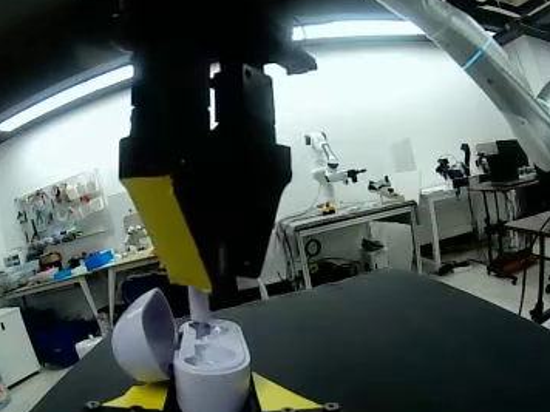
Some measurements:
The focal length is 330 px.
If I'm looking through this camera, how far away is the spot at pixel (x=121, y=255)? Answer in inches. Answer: 109.5
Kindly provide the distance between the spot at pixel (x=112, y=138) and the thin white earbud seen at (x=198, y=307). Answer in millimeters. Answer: 3421
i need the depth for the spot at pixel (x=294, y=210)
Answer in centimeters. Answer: 310.6
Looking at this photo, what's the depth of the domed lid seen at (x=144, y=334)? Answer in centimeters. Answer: 8.2
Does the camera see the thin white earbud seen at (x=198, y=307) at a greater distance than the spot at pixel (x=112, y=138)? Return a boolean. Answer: false
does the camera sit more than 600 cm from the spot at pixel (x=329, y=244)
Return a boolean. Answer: false
